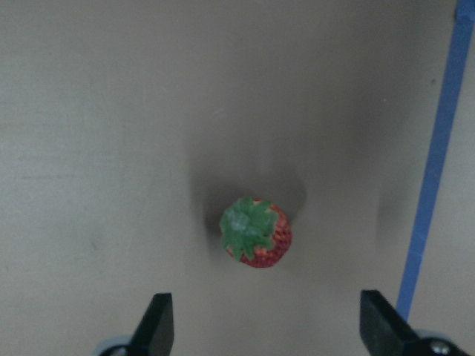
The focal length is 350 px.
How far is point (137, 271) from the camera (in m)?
0.179
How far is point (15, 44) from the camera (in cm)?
13.6
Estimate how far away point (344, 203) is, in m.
0.180
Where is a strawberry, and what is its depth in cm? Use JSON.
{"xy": [254, 226], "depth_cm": 14.9}
